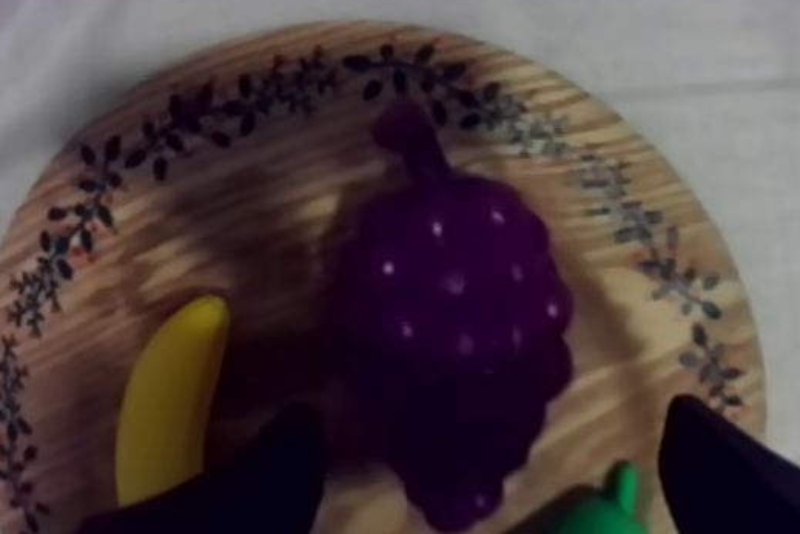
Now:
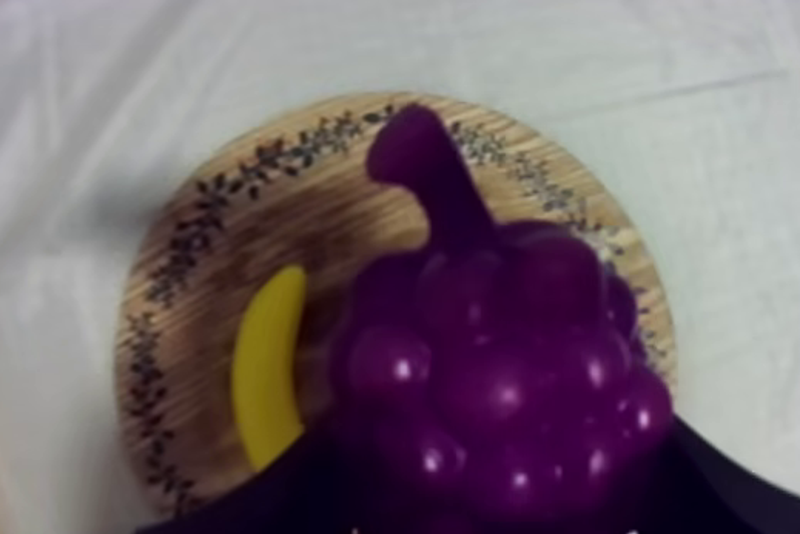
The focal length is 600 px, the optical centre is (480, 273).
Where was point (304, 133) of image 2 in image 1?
[247, 79]
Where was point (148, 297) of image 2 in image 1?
[11, 316]
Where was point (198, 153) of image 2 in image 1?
[86, 101]
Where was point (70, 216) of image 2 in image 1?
out of view
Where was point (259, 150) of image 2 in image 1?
[175, 102]
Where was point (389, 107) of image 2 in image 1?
[386, 48]
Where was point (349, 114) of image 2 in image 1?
[321, 55]
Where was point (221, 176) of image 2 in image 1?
[115, 141]
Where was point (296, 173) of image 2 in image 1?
[228, 143]
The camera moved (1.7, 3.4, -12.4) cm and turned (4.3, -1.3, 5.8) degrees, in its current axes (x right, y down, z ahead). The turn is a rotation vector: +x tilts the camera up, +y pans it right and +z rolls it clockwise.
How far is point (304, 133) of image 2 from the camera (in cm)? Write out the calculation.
Same point in image 1: (247, 79)
Lens distortion: too large to triangulate
Estimated depth ~ 31.4 cm
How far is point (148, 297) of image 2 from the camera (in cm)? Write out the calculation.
Same point in image 1: (11, 316)
Lens distortion: too large to triangulate
Estimated depth ~ 30.0 cm
